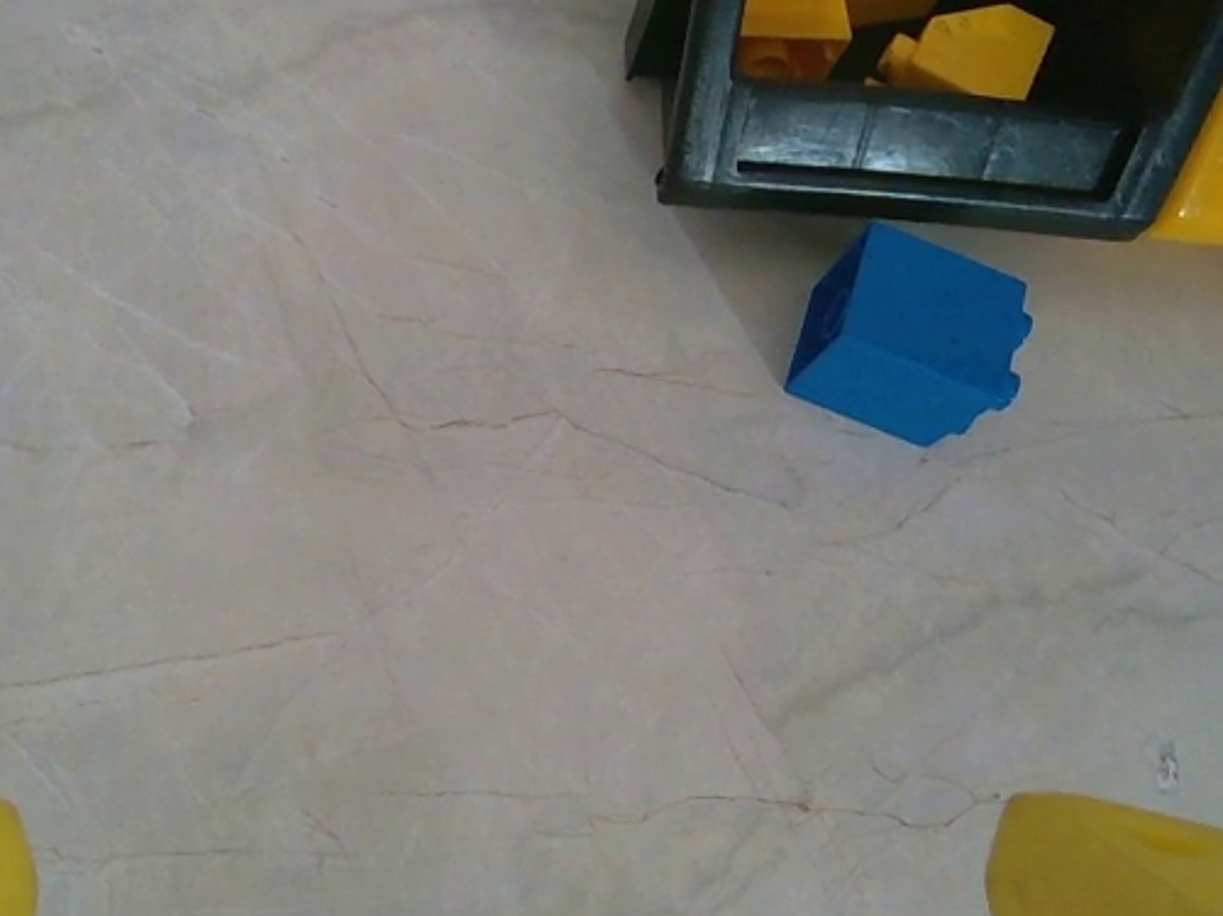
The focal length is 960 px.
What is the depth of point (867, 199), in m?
0.217
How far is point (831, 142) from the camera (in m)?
0.212
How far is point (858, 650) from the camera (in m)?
0.217
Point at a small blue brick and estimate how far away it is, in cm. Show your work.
Location: (914, 326)
Opposite edges: (810, 298), (1019, 382)
Size in pixels = √((1019 - 810)² + (382 - 298)²) = 225 px
True size ≈ 5.0 cm
Distance from the camera = focal length · true size / size in pixels = 960 · 5.0 / 225 = 21.3 cm
